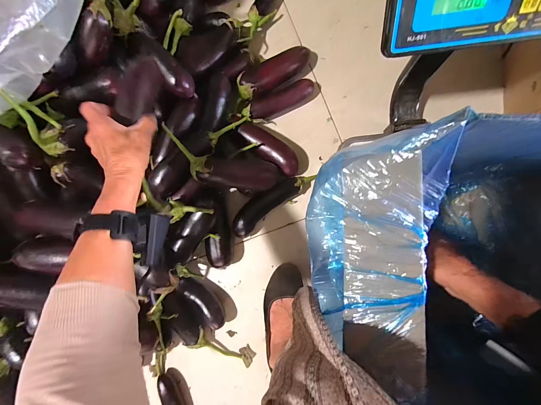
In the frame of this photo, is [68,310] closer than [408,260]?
Yes

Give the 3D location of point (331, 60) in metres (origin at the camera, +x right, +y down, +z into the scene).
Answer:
(0.144, -0.336, 0.604)

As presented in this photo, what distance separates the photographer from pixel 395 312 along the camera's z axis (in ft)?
0.913

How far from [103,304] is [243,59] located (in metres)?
0.551

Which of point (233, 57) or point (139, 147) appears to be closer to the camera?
point (139, 147)

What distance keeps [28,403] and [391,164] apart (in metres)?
0.346

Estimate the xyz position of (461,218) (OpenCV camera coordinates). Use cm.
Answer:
(32.9, 2.8, 44.2)

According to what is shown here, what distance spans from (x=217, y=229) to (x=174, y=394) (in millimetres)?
391

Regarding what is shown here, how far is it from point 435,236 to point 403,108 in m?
0.264

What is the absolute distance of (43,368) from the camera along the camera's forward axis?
0.651 feet

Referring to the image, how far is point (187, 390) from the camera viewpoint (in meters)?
0.599

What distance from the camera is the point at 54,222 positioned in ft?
1.636

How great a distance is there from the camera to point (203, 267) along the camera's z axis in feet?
2.032

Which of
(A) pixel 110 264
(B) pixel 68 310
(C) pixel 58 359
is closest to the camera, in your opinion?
(C) pixel 58 359

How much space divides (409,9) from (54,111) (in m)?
0.603

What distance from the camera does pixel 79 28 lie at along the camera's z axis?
437 mm

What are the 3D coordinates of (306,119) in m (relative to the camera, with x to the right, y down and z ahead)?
(0.086, -0.198, 0.609)

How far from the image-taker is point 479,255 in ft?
1.307

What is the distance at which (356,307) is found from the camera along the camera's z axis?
0.288 m

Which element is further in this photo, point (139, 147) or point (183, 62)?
point (183, 62)

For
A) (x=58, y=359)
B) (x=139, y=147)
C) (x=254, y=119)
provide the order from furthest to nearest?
(x=254, y=119), (x=139, y=147), (x=58, y=359)

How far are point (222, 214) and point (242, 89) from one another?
0.929 feet

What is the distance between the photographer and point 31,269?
1.410ft
